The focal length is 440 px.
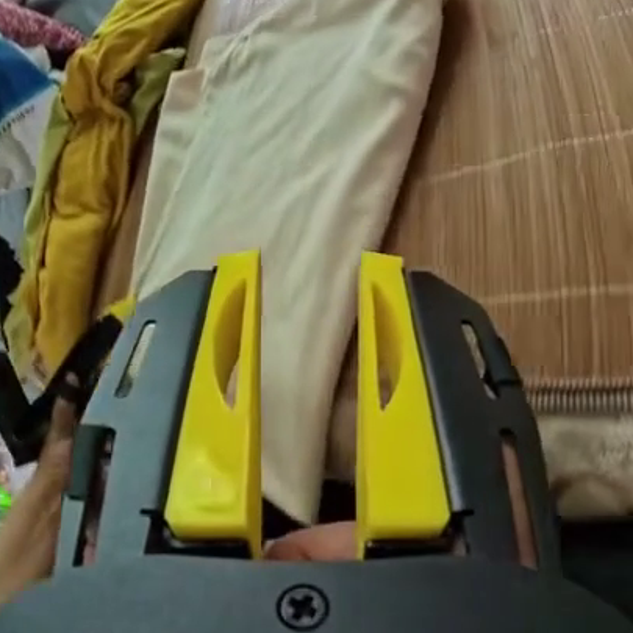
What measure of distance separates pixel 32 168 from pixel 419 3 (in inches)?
33.41

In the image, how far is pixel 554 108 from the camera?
0.21 meters

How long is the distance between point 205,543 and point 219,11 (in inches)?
27.74

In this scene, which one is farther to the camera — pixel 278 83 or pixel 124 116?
pixel 124 116

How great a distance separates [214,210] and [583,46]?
0.32 metres

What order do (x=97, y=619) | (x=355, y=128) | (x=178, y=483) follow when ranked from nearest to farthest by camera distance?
(x=97, y=619) → (x=178, y=483) → (x=355, y=128)

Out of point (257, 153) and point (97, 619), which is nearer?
point (97, 619)

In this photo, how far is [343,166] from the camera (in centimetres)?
29.1

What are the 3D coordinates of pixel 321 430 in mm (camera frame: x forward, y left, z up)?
(272, -3, -72)

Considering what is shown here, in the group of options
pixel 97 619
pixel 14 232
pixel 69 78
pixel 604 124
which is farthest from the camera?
pixel 14 232

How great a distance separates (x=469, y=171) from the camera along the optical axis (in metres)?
0.24

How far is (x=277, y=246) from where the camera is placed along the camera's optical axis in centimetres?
32.0

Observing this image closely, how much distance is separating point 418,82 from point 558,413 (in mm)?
215

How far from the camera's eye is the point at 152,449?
0.235 ft

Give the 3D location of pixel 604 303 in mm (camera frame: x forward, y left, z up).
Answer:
(183, -137, 4)

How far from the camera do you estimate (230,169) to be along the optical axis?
383mm

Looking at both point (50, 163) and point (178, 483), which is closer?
point (178, 483)

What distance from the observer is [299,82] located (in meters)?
0.34

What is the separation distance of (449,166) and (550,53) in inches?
3.79

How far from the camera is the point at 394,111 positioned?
26.4 centimetres

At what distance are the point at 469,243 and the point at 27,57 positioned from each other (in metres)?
0.89

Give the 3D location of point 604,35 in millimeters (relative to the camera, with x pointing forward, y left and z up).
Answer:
(190, -170, 159)

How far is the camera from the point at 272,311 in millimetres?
316
